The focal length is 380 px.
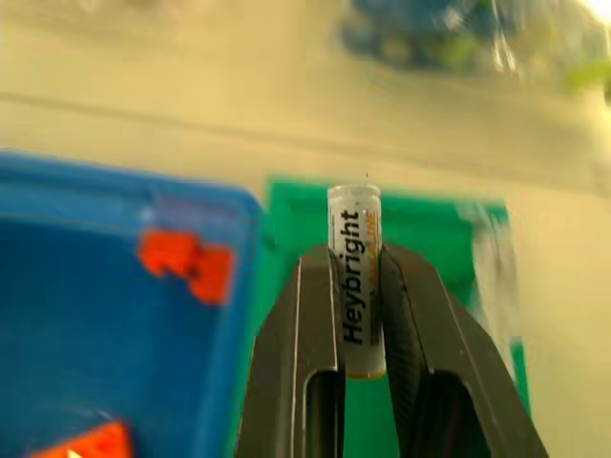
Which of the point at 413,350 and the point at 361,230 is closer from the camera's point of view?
the point at 413,350

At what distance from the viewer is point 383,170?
0.908 ft

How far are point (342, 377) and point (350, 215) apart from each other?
0.042 metres

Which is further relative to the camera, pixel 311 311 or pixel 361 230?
pixel 361 230

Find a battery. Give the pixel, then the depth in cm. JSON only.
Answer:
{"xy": [355, 276], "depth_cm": 8.7}

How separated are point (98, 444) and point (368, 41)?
1.108ft

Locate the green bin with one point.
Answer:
[419, 224]

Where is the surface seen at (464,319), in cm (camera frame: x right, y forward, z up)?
(2.8, 6.4, -1.5)

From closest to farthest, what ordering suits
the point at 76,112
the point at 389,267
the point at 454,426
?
the point at 454,426
the point at 389,267
the point at 76,112

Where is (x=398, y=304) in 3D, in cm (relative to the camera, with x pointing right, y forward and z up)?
(1.8, 7.1, -1.4)

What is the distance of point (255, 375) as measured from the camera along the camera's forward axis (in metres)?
0.058

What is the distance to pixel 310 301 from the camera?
6.8cm

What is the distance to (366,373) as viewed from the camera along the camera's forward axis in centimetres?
8.6

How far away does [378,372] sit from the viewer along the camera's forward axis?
3.38 inches

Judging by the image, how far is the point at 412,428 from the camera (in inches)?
2.41

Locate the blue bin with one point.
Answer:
[123, 316]

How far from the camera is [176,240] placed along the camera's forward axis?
0.217 m

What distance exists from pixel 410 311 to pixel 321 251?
0.030 m

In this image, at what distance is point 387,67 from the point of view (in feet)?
1.041
